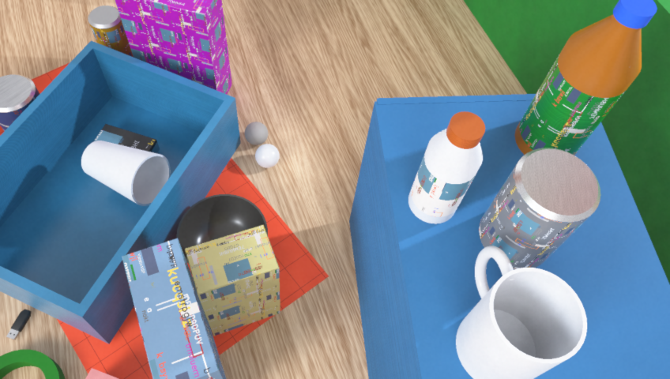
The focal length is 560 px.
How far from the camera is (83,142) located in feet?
3.06

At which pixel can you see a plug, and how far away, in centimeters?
[19,324], 76.9 centimeters

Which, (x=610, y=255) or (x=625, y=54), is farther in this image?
(x=610, y=255)

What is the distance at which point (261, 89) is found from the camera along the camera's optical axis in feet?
3.36

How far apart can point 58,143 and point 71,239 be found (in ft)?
0.55

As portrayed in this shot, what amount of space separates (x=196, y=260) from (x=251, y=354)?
0.642ft

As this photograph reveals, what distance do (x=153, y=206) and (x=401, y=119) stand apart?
0.36 m

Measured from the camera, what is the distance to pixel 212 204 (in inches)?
33.65

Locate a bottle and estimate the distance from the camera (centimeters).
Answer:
[586, 80], 50.5 centimeters

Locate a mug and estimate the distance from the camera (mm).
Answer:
[522,319], 512 mm

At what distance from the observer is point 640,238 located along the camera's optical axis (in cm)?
57.7

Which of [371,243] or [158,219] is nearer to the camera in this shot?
[371,243]

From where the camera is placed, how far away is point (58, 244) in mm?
838

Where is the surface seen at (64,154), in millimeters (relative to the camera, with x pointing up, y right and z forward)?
(58, -445, 918)

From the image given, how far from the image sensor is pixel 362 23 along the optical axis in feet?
3.72

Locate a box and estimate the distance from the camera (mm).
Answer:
[236, 279], 653 mm

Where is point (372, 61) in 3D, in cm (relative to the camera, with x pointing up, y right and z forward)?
(24.9, 7.3, 108.2)

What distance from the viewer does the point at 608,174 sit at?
0.61 meters

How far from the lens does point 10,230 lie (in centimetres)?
84.3

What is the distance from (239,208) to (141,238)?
0.17 metres

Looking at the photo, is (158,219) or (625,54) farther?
(158,219)
